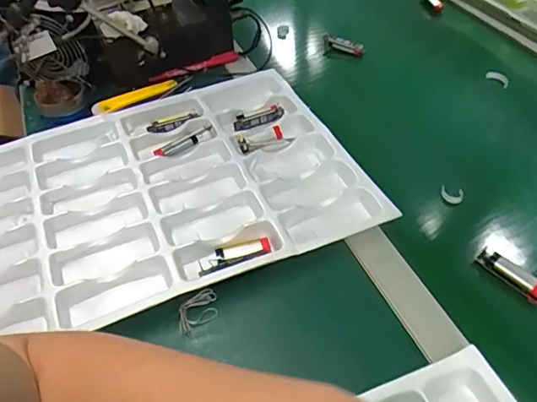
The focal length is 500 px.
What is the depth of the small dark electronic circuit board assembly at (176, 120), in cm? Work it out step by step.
Edges: (146, 130), (199, 115)
True span ~ 7.0 cm
Apparent span = sqrt((199 - 146)**2 + (130 - 115)**2) = 55 px
Distance = focal length * true span / apparent span = 500 * 7.0 / 55 = 63.6 cm
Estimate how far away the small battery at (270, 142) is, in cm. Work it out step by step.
Edges: (240, 151), (294, 137)
True span ~ 6.7 cm
Apparent span = sqrt((294 - 240)**2 + (151 - 137)**2) = 56 px
Distance = focal length * true span / apparent span = 500 * 6.7 / 56 = 59.8 cm
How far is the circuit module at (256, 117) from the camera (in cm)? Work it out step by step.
Edges: (233, 124), (284, 111)
True span ~ 6.8 cm
Apparent span = sqrt((284 - 233)**2 + (124 - 111)**2) = 53 px
Distance = focal length * true span / apparent span = 500 * 6.8 / 53 = 64.2 cm
